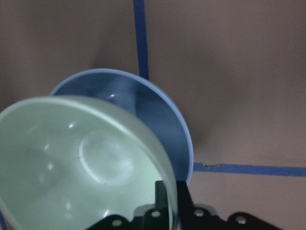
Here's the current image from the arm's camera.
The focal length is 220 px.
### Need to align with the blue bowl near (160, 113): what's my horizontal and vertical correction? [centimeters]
0.5 to the left, 5.3 up

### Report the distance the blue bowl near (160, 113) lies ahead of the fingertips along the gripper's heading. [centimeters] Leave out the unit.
6.4

